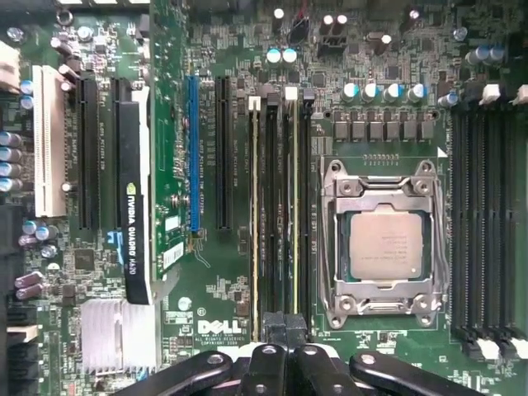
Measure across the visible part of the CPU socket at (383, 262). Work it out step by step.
Actual size: about 8.3 cm
Edges: (383, 176), (383, 314)
Size in pixels = 314 - 176 = 138 px
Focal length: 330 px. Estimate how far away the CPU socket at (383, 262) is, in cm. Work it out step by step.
Distance = focal length * actual size / size in pixels = 330 * 8.3 / 138 = 19.8 cm
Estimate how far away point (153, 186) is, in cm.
12.8
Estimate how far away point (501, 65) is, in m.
0.20
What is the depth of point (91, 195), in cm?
19.3
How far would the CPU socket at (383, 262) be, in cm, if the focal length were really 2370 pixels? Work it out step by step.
Distance = focal length * actual size / size in pixels = 2370 * 8.3 / 138 = 142.5 cm
